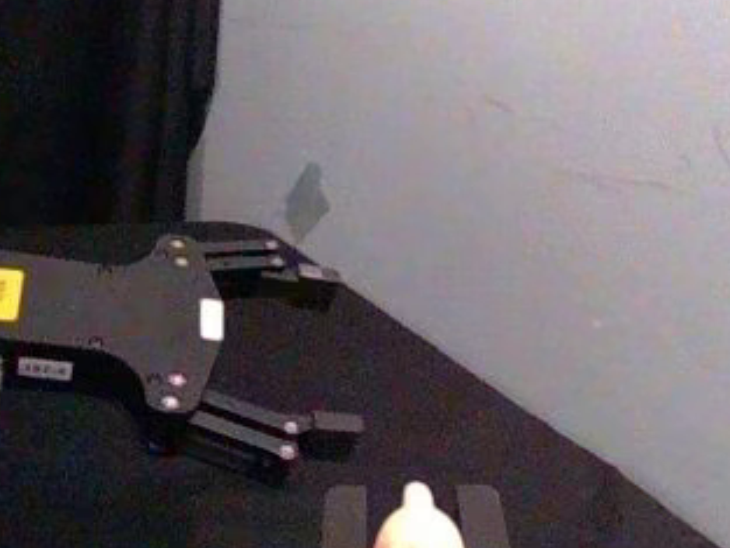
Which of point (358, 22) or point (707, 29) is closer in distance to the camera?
point (707, 29)

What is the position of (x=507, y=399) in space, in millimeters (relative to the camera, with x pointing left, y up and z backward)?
(-94, -82, -609)

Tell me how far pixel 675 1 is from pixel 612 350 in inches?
7.99

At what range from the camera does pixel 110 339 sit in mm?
315

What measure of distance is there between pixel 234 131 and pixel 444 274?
0.340m

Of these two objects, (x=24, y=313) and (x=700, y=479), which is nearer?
(x=24, y=313)

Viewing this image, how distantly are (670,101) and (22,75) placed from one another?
0.641 meters

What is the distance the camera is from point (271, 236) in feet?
2.812

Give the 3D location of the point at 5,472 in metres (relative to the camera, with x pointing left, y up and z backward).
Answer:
(0.176, -0.097, -0.457)

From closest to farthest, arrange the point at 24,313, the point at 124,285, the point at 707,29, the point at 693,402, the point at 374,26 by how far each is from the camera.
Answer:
the point at 24,313
the point at 124,285
the point at 707,29
the point at 693,402
the point at 374,26

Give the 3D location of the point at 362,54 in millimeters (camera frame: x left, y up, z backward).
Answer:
(2, 175, -725)

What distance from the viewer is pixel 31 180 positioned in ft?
3.043

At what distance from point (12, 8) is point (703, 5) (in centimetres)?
64.9

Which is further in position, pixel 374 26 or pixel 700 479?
pixel 374 26

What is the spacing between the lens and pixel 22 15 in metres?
0.864

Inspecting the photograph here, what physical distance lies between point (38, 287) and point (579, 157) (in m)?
0.343

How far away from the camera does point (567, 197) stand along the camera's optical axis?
22.20 inches

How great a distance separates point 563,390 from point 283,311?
0.224m

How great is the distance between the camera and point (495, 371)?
0.633m

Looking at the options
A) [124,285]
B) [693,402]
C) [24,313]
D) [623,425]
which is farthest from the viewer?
[623,425]

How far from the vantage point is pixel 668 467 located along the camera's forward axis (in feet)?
1.711

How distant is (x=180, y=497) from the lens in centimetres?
45.9

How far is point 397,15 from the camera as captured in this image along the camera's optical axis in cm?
68.4
